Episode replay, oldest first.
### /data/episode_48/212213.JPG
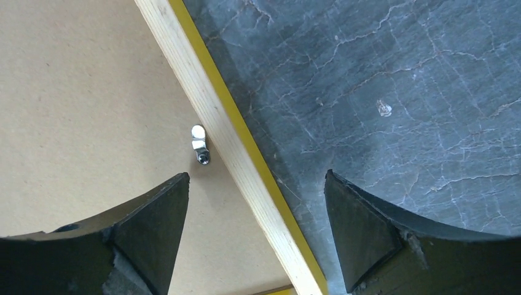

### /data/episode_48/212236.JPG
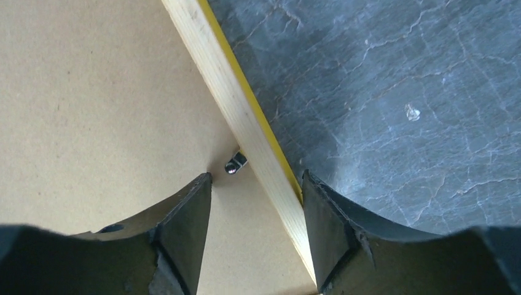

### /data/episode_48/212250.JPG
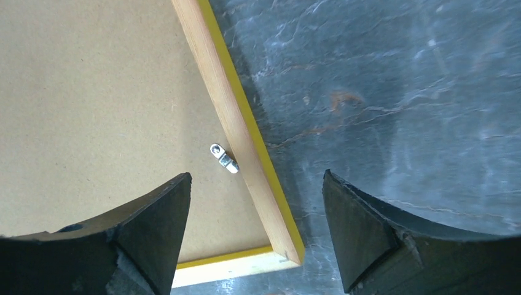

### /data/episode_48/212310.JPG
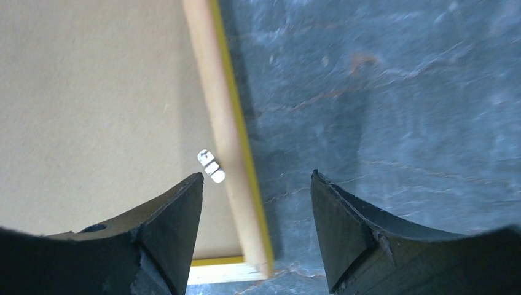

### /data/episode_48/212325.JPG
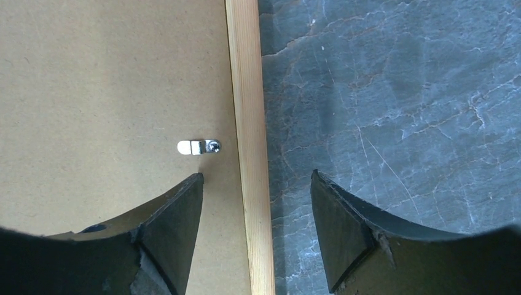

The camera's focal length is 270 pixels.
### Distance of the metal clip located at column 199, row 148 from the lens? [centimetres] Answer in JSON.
{"answer_cm": 15.7}

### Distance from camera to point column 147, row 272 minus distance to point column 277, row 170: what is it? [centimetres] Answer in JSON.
{"answer_cm": -8.9}

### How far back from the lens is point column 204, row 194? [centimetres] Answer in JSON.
{"answer_cm": 16.6}

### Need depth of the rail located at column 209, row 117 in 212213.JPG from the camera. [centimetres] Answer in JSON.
{"answer_cm": 13.6}

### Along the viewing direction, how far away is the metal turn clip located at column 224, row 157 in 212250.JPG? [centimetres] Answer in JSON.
{"answer_cm": 18.4}

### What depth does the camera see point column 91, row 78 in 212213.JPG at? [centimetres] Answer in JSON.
{"answer_cm": 15.7}

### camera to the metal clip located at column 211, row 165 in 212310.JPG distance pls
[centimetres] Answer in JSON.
{"answer_cm": 18.3}

